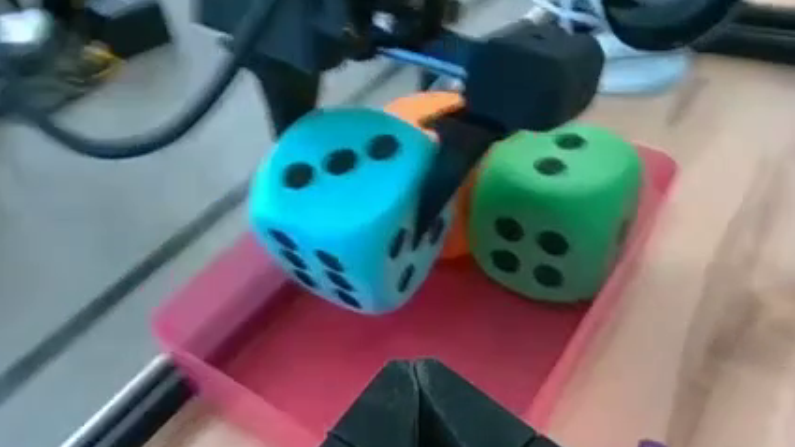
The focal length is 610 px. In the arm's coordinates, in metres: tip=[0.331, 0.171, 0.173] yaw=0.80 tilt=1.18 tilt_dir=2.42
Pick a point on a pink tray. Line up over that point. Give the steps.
Pink tray: at (281, 354)
Going straight down, the gripper lands: below the picture
Offset right in the picture ≈ -0.081 m
Offset up in the picture ≈ 0.165 m
Picture right, in the arm's axes = (cos(yaw), sin(yaw)) = (cos(0.80), sin(0.80)) = (0.697, 0.717)
Picture up, in the arm's axes = (-sin(yaw), cos(yaw)) = (-0.717, 0.697)
Move = offset right × picture right + offset up × picture up = -0.081 × (0.697, 0.717) + 0.165 × (-0.717, 0.697) = (-0.175, 0.057) m
Goal = tip + move = (0.331, 0.171) + (-0.175, 0.057) = (0.156, 0.228) m
Distance to move = √((-0.175)² + 0.057²) = 0.184 m
Lined up before the move (within 0.02 m)? 0.184 ≥ 0.02, so no
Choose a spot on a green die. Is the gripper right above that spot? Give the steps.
Green die: at (560, 176)
Going straight down, the gripper lands: below the picture
Offset right in the picture ≈ 0.084 m
Offset up in the picture ≈ 0.202 m
Picture right, in the arm's axes = (cos(yaw), sin(yaw)) = (cos(0.80), sin(0.80)) = (0.697, 0.717)
Picture up, in the arm's axes = (-sin(yaw), cos(yaw)) = (-0.717, 0.697)
Move = offset right × picture right + offset up × picture up = 0.084 × (0.697, 0.717) + 0.202 × (-0.717, 0.697) = (-0.086, 0.201) m
Goal = tip + move = (0.331, 0.171) + (-0.086, 0.201) = (0.245, 0.372) m
Distance to move = √((-0.086)² + 0.201²) = 0.219 m
Lined up (within 0.02 m)? 0.219 ≥ 0.02, so no
